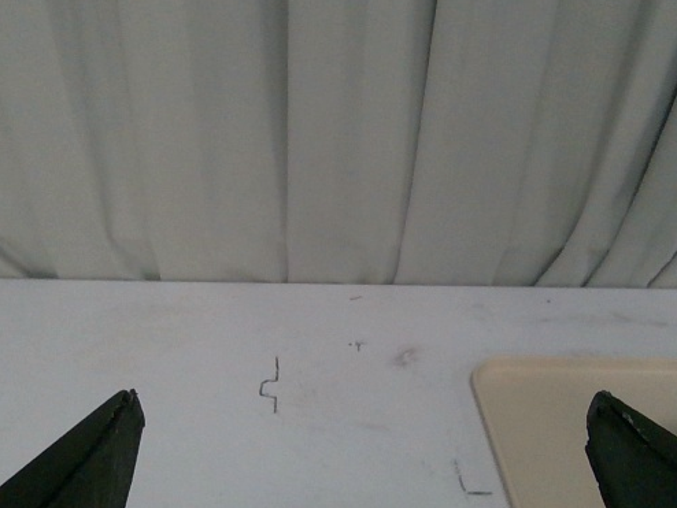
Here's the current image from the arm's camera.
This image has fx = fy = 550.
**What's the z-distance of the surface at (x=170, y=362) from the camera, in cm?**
around 49.0 centimeters

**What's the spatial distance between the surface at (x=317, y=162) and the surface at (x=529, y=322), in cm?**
around 27.3 centimeters

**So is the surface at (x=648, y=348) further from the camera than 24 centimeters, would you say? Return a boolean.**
true

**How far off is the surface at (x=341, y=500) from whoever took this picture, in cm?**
around 36.9 centimeters

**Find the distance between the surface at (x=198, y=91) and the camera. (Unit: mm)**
around 473 millimeters

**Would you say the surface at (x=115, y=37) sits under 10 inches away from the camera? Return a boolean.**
false

